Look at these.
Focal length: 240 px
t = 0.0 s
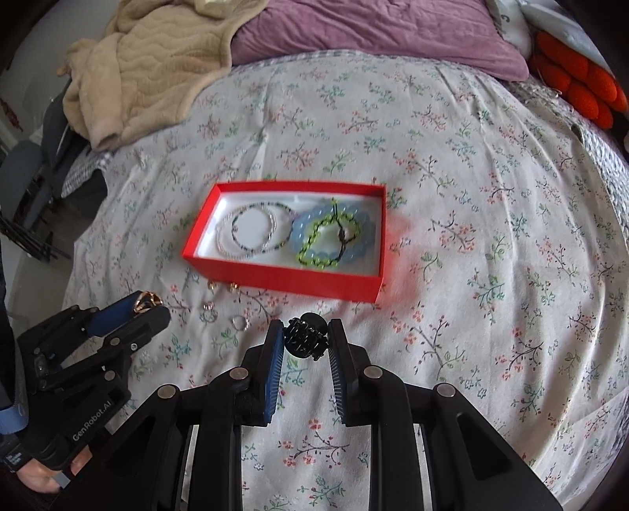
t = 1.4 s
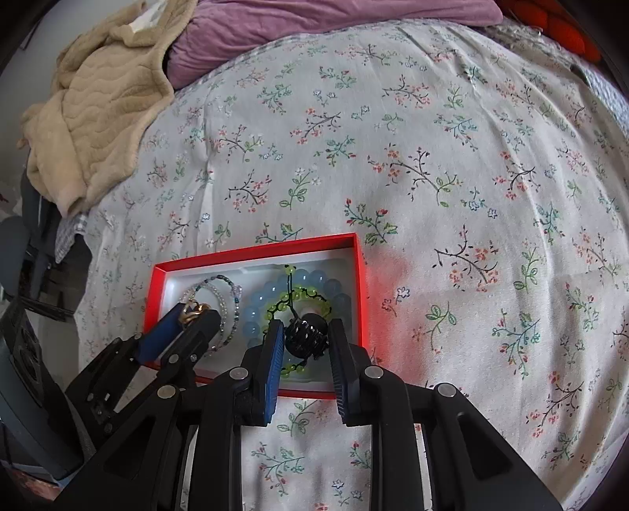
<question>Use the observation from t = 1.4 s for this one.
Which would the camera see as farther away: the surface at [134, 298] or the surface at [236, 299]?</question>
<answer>the surface at [134, 298]</answer>
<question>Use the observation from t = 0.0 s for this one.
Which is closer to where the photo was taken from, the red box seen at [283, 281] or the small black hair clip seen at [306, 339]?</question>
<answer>the small black hair clip</answer>
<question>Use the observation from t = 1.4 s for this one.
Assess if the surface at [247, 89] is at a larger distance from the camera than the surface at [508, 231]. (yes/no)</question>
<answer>yes</answer>
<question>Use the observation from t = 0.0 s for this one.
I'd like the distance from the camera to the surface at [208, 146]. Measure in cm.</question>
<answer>36.5 centimetres</answer>
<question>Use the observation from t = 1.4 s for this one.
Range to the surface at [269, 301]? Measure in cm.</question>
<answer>15.8 centimetres</answer>
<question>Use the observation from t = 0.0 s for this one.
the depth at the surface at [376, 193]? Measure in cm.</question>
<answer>21.2 centimetres</answer>
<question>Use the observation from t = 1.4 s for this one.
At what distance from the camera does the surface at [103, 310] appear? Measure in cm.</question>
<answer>32.0 centimetres</answer>
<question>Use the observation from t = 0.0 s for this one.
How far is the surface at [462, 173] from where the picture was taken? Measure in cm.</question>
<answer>24.6 centimetres</answer>
